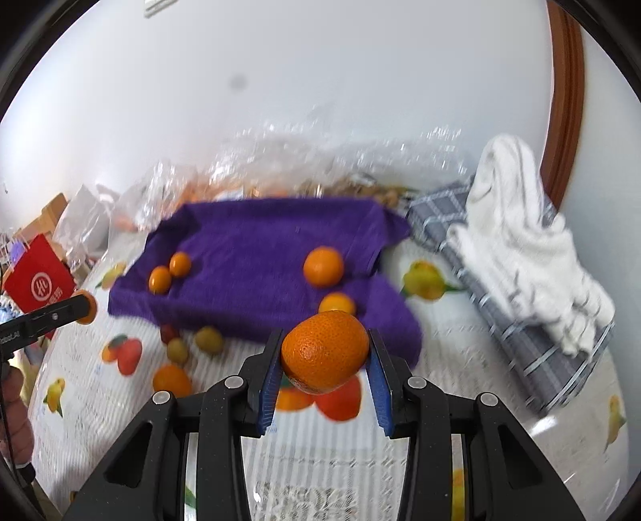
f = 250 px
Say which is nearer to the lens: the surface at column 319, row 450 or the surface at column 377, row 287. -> surface at column 319, row 450
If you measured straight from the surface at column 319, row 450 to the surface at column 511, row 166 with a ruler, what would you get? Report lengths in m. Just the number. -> 0.341
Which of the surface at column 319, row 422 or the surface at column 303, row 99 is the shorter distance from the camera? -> surface at column 319, row 422
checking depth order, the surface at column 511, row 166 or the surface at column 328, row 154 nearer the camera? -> surface at column 511, row 166
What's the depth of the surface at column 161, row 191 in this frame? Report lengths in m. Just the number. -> 0.371
